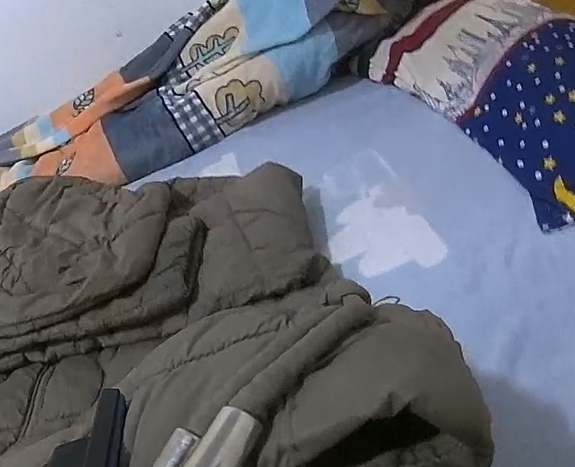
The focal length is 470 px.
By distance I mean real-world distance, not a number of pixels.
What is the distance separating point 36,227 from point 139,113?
38.4 cm

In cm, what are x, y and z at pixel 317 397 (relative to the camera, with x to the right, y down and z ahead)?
(0.6, 2.6, 7.3)

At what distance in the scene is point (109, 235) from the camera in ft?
1.37

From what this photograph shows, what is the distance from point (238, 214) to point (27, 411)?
262 millimetres

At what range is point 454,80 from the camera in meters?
0.65

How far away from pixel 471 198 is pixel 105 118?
626mm

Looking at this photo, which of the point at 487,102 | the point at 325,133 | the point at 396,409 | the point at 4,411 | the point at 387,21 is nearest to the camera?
the point at 396,409

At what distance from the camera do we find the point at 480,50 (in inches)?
24.18

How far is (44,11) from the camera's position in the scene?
996 millimetres

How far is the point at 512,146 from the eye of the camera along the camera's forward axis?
49.6 centimetres

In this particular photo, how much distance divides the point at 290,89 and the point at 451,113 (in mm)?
275

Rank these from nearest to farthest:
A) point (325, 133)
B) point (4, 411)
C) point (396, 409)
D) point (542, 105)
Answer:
point (396, 409) < point (4, 411) < point (542, 105) < point (325, 133)

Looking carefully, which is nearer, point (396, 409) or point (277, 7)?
point (396, 409)

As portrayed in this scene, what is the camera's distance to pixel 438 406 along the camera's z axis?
0.07m

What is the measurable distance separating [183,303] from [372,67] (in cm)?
61.1

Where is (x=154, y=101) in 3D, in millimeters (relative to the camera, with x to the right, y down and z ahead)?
(-219, -231, 772)

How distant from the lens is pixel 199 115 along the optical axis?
73.9cm

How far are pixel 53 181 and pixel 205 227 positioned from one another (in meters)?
0.19

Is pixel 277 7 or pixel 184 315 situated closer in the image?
pixel 184 315

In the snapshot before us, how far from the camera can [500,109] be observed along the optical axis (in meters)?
0.54

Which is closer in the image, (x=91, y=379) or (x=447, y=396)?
(x=447, y=396)

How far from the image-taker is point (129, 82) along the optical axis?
2.708 ft

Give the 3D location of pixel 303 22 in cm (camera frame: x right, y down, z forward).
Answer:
(4.3, -34.4, 72.5)
